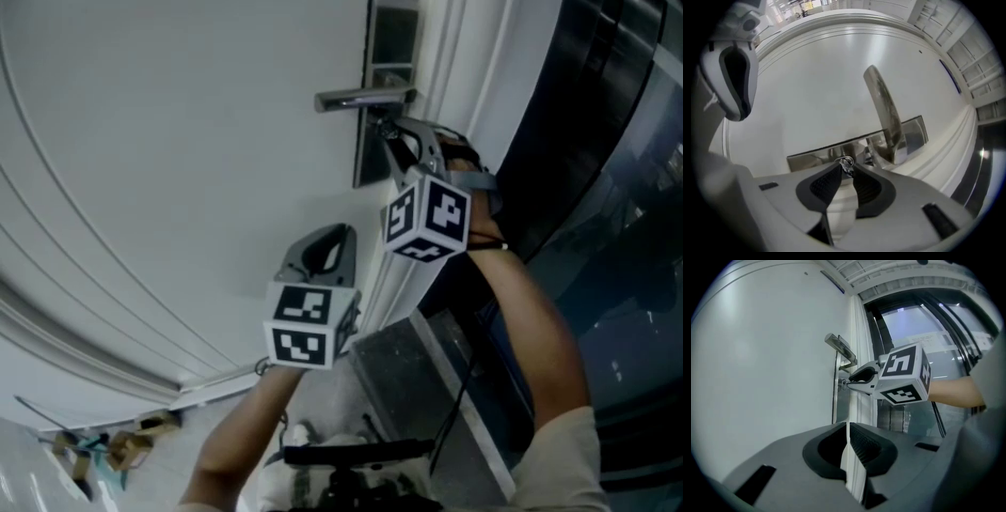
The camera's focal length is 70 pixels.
Question: Camera-wise, the handle near (885, 119) or the spot at pixel (844, 147), which is closer?
Answer: The handle near (885, 119)

Question: How much distance lies between the plate near (809, 158) and the handle near (885, 119), point to point? (Unit: centimetres) A rough figure will do.
Answer: ~14 cm

Question: Assess if the plate near (809, 158) is at a larger distance from the camera than the spot at pixel (809, 74). True or false?
Answer: False

Question: I want to know how far the spot at pixel (860, 77) is from the camera. (Unit: centimetres) A rough figure will do.
Answer: ~16 cm

Question: For the spot at pixel (793, 80) and the spot at pixel (892, 161), how much farther from the camera is the first? (Unit: centimetres) A rough figure will do.
Answer: ~9 cm

Question: i need the depth for the spot at pixel (869, 103)
(Unit: centimetres) A rough figure will do.
Answer: ~15 cm

Question: Looking at this photo, what's the depth of the spot at pixel (871, 66)? (Unit: centimetres) A rough figure will do.
Answer: ~8 cm

Question: How much is the distance from the spot at pixel (892, 161) to the spot at pixel (844, 147)? (Unit: centimetres) A rough figure will do.
Answer: ~8 cm

